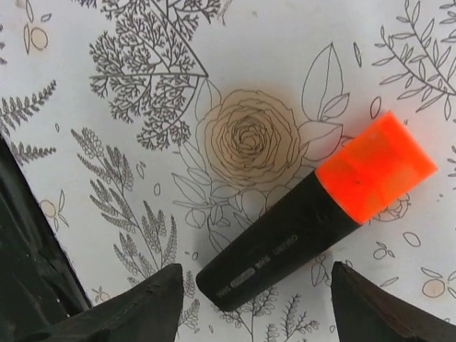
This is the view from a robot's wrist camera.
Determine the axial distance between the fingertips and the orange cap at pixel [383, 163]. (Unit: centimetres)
1.2 cm
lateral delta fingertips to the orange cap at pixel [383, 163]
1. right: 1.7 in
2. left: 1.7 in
1. right: 1.7 in
